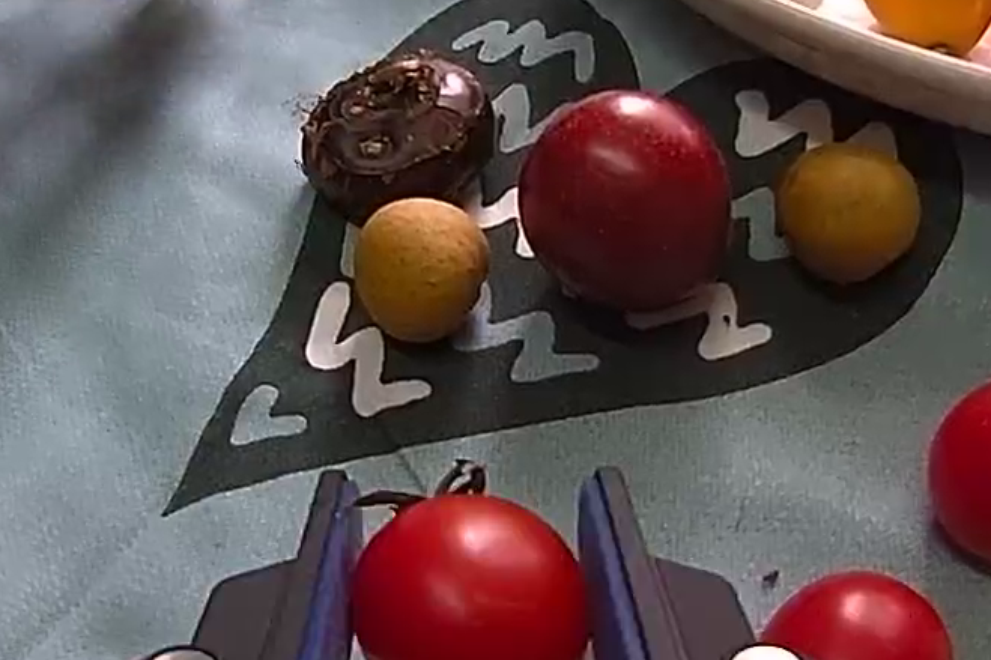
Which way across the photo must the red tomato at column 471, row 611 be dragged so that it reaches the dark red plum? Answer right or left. Right
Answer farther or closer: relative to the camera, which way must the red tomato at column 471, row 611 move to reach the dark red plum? Farther
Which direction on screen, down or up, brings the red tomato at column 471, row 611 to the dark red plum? Up
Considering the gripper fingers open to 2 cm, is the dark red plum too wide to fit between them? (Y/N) Y
